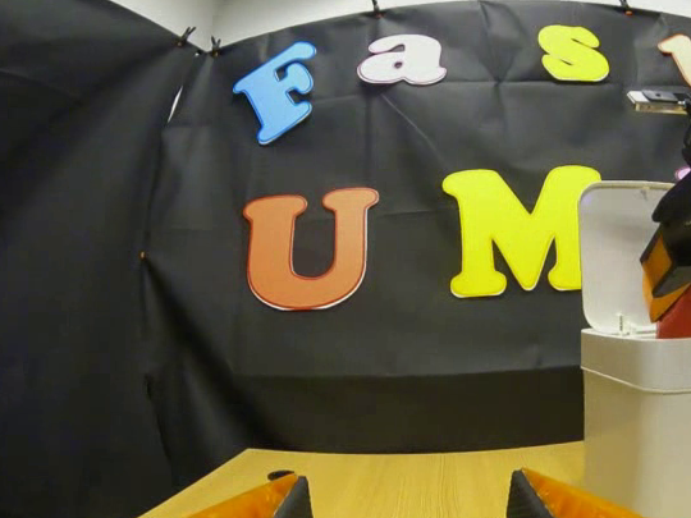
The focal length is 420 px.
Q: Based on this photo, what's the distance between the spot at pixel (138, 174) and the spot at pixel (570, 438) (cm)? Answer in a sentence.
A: The spot at pixel (570, 438) lies at a distance from the spot at pixel (138, 174) of about 112.7 cm.
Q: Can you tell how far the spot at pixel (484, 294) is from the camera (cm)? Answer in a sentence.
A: The camera sees the spot at pixel (484, 294) at a depth of 70.7 cm.
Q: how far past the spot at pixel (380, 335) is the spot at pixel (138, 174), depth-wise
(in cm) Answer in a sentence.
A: How much farther the spot at pixel (138, 174) is than the spot at pixel (380, 335) from the camera: 16.4 cm.
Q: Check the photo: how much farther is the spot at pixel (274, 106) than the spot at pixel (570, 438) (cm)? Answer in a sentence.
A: Compared with the spot at pixel (570, 438), the spot at pixel (274, 106) is farther from the lens by 38.2 cm.
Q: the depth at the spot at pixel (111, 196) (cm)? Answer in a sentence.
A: In this image, the depth of the spot at pixel (111, 196) is roughly 81.4 cm.
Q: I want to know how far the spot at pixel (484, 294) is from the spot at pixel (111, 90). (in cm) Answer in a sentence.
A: The spot at pixel (484, 294) and the spot at pixel (111, 90) sit about 101.2 cm from each other.
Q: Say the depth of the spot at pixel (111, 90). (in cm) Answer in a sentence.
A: The distance from the camera to the spot at pixel (111, 90) comes out to 80.5 cm.
